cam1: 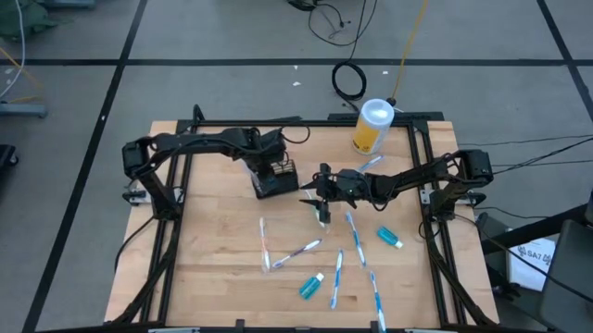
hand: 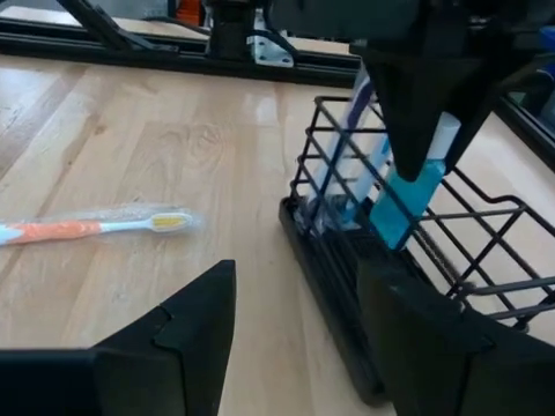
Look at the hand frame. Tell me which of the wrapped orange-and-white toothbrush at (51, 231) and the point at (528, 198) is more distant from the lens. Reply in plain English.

Farther: the point at (528, 198)

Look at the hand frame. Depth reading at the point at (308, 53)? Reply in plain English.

It's 52.5 centimeters away.

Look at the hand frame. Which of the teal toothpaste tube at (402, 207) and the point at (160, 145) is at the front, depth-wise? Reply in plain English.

The teal toothpaste tube at (402, 207) sits closer.

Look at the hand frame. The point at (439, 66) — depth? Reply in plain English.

Somewhere near 16.2 centimeters.

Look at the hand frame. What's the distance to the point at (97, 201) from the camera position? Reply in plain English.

28.3 centimeters, roughly.

